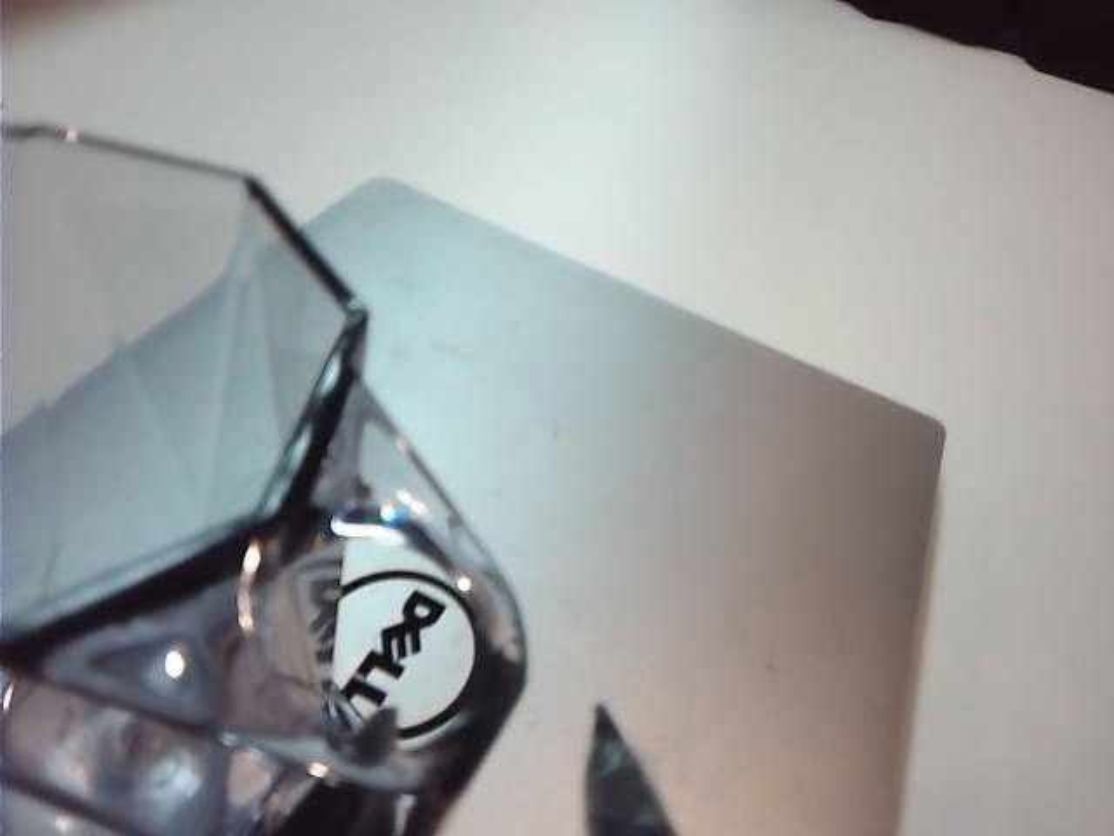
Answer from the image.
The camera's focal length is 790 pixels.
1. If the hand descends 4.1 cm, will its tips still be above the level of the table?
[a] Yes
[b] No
a
